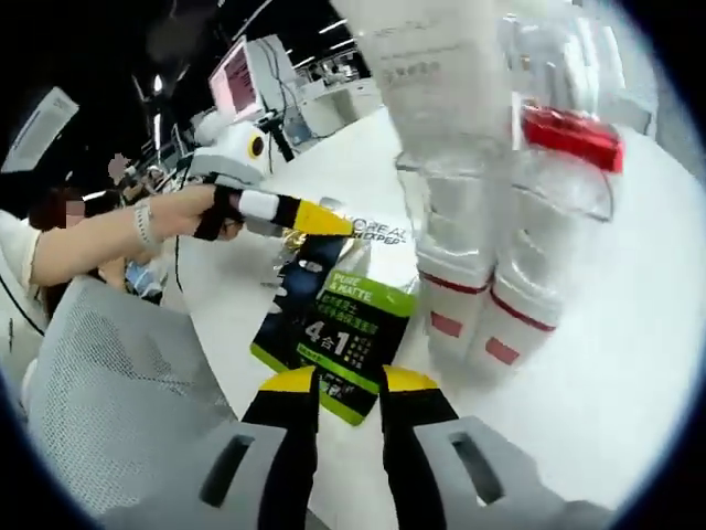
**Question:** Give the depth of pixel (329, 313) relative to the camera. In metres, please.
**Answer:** 0.167 m

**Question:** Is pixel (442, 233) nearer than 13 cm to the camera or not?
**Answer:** yes

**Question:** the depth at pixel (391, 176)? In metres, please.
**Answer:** 0.303 m

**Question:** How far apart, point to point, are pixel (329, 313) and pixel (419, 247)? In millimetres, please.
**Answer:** 106 mm

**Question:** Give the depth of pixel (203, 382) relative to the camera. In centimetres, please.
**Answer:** 19.5 cm

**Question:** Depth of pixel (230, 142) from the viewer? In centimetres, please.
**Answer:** 18.1 cm

